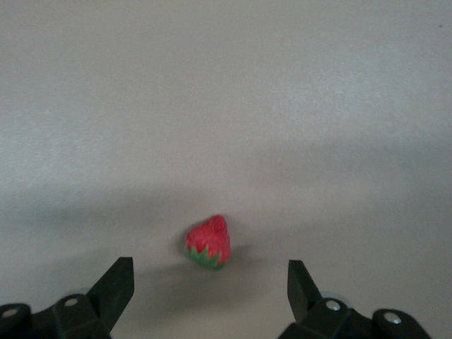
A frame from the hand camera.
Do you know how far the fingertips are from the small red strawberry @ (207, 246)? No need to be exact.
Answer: 2 centimetres
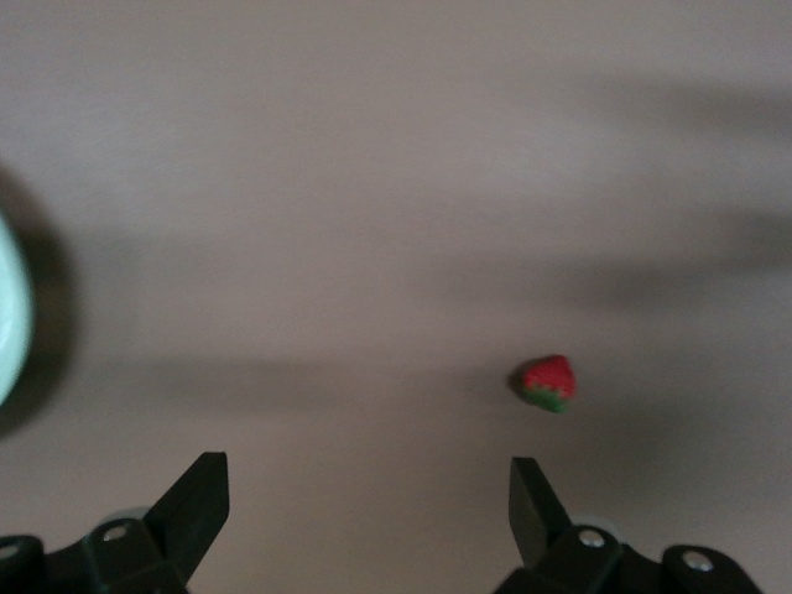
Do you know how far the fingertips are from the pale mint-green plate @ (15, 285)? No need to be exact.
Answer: 23 centimetres
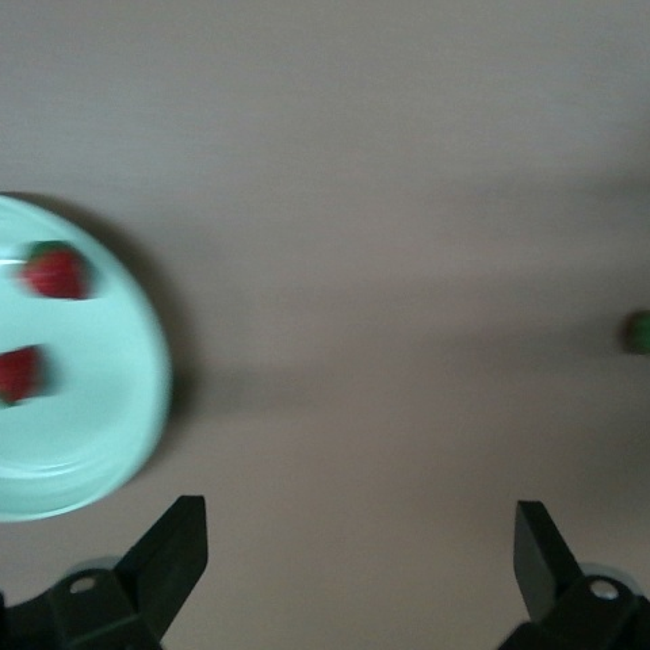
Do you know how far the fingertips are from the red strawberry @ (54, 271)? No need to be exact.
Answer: 23 centimetres
